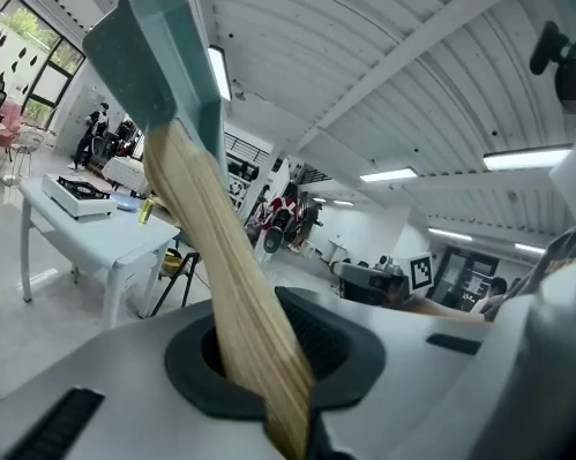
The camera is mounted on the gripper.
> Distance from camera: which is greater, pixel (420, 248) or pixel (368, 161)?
Pixel (420, 248).
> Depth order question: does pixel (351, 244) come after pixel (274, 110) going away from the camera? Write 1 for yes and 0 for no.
1
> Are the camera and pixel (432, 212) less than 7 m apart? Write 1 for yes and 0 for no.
1
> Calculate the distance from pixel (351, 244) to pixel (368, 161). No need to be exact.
Around 3.1 m.
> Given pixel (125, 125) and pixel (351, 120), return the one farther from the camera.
Pixel (125, 125).
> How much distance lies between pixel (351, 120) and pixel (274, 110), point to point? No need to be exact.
Around 1.6 m.
